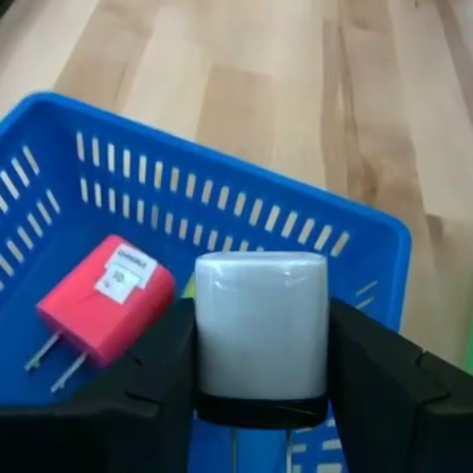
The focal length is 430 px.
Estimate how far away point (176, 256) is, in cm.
19.4
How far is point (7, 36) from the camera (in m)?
0.27
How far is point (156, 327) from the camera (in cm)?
8.6
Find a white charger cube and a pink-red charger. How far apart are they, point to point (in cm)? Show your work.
White charger cube: at (260, 323), depth ≈ 8.4 cm
Pink-red charger: at (101, 304), depth ≈ 14.5 cm
Gap in the image plane ≈ 4.9 cm
Depth gap = 14.5 - 8.4 = 6.1 cm
Straight-line distance = √(gap in the image plane² + depth gap²) = √(4.9² + 6.1²) = 7.8 cm
